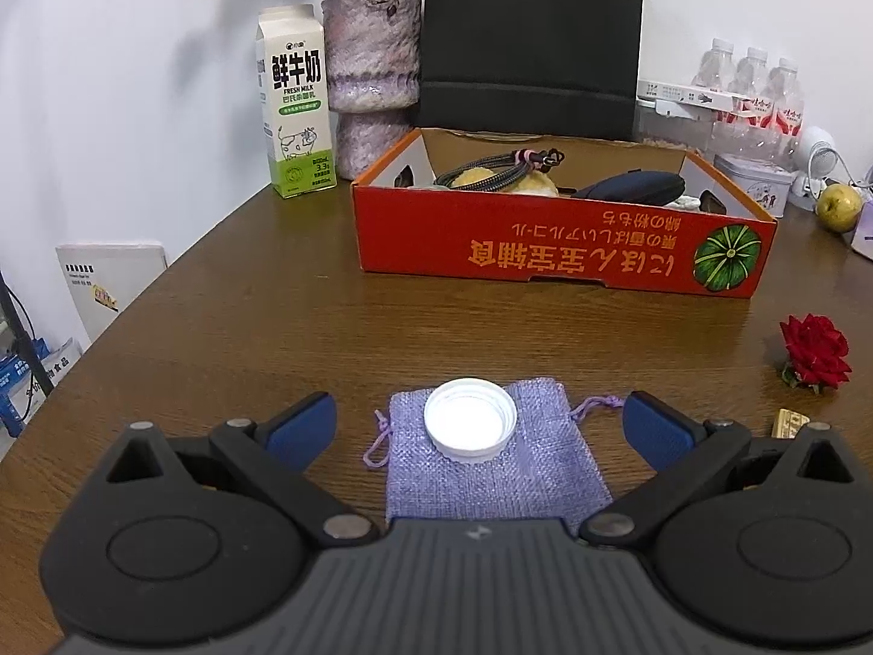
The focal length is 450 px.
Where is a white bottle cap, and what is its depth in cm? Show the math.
Position in the image: (471, 420)
Edges: (424, 420), (517, 420)
Span in pixels = 517 - 424 = 93 px
Physical span ≈ 4.1 cm
Distance from the camera = focal length * physical span / span in pixels = 450 * 4.1 / 93 = 19.8 cm
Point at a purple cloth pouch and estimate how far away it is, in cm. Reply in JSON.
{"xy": [492, 477], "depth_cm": 18.5}
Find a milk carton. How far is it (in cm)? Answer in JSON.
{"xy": [296, 103], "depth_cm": 45.8}
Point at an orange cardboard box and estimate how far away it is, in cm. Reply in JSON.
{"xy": [561, 254], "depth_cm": 32.3}
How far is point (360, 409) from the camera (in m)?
0.23
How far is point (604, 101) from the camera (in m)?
0.48
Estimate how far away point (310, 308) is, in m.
0.30
